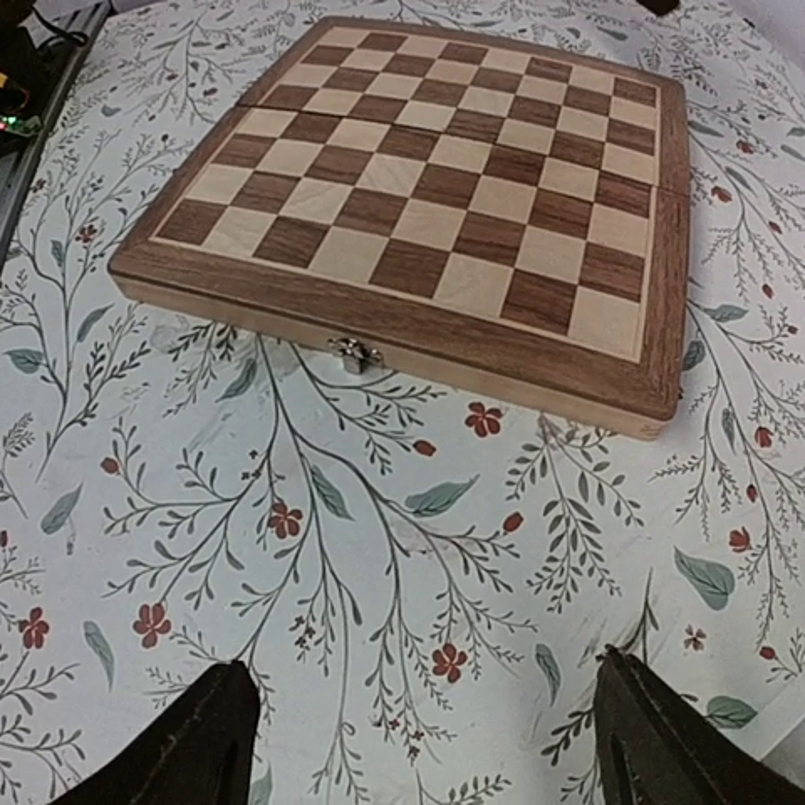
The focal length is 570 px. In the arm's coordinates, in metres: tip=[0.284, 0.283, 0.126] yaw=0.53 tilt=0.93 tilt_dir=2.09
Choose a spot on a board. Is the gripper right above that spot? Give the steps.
Board: at (458, 202)
Going straight down, the gripper lands at: (421, 685)
Gap right in the image ~ 0.024 m
Gap up in the image ~ 0.220 m
Image right, in the arm's axes = (cos(yaw), sin(yaw)) = (cos(0.53), sin(0.53)) = (0.863, 0.506)
Image up, in the arm's axes = (-sin(yaw), cos(yaw)) = (-0.506, 0.863)
Move = gap right * image right + gap up * image up = 0.024 * (0.863, 0.506) + 0.220 * (-0.506, 0.863) = (-0.091, 0.202) m
Goal = tip + move = (0.284, 0.283) + (-0.091, 0.202) = (0.193, 0.485) m
Length of the move = sqrt((-0.091)**2 + 0.202**2) = 0.222 m
Lined up (within 0.02 m)? 0.222 >= 0.02, so no
